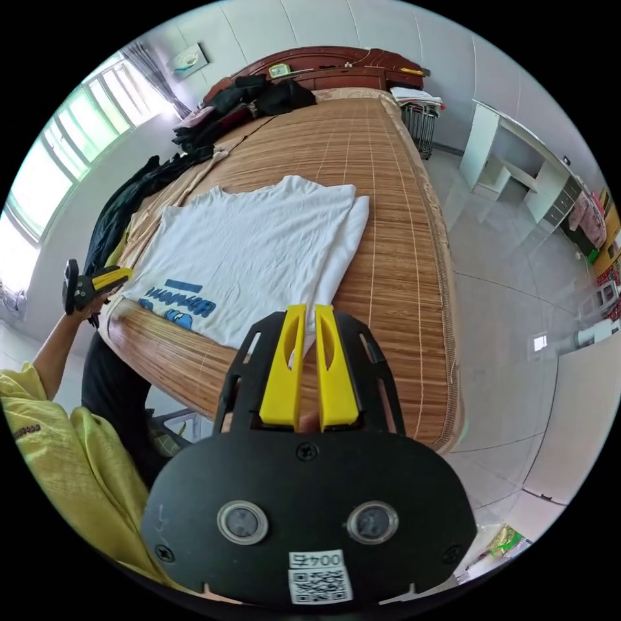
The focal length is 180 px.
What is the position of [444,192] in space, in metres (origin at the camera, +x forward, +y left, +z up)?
(1.216, -1.289, 1.187)

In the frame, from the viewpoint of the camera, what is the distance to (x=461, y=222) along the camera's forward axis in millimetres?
1090

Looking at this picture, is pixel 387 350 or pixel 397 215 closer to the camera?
pixel 387 350

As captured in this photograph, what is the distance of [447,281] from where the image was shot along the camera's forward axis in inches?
12.52

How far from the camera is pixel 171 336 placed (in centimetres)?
36.0

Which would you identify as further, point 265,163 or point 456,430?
point 265,163

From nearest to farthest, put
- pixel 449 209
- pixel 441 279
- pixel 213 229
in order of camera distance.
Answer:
pixel 441 279
pixel 213 229
pixel 449 209

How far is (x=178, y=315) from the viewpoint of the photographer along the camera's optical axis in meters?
0.368

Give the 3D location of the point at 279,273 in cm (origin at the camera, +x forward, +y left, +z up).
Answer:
(38.6, 7.0, 9.2)

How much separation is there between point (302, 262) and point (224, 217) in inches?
14.79

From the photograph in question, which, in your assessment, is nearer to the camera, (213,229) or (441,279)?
(441,279)

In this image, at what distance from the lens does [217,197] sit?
1.893ft

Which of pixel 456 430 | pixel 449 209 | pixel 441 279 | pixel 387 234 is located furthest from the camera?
pixel 449 209

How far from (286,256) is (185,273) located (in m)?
0.335

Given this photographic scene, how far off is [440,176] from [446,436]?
2322 millimetres

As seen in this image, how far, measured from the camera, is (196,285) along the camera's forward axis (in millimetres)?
430

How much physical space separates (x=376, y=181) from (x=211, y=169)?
0.891 m

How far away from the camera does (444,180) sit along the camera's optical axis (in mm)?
1268

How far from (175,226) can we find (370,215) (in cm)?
75.3

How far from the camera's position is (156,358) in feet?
1.142

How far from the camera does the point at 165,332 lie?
36.8 centimetres

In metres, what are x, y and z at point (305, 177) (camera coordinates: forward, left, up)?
(0.510, 0.022, 0.468)

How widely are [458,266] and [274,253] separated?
1.275 m
